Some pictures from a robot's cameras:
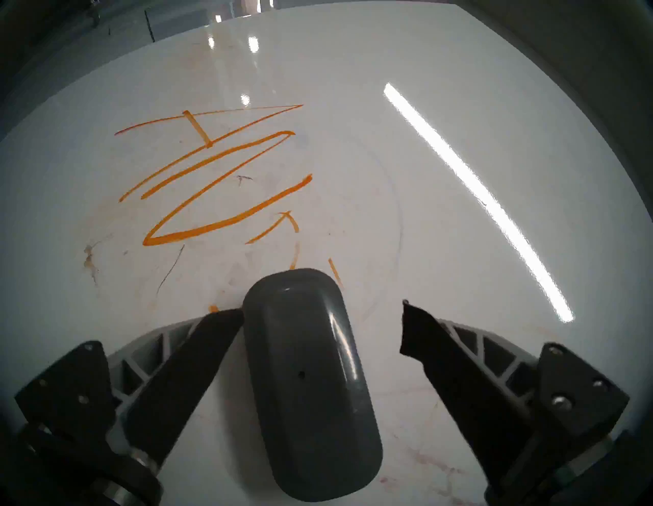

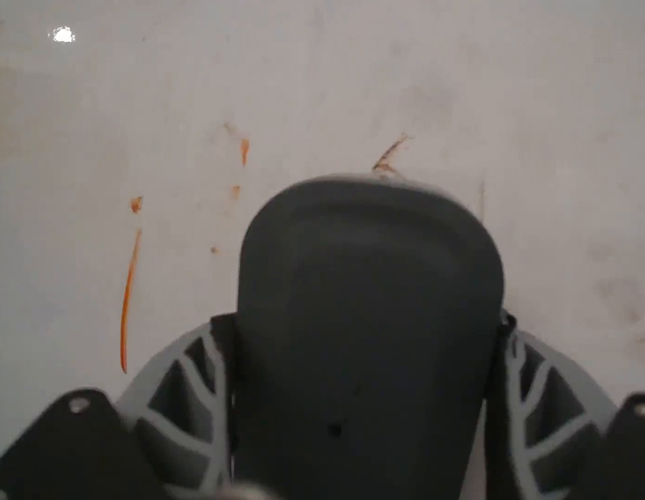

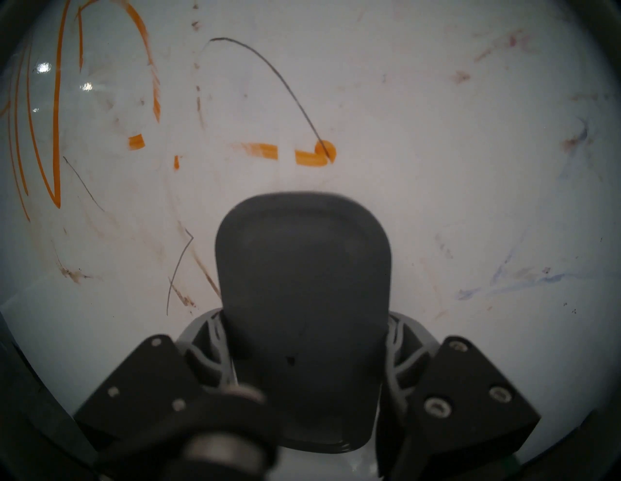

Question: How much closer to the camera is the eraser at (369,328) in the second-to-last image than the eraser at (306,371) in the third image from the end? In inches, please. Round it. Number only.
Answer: 1

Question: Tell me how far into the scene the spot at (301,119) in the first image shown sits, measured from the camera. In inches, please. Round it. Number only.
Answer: 9

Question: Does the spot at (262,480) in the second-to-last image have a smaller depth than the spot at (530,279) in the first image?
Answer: yes

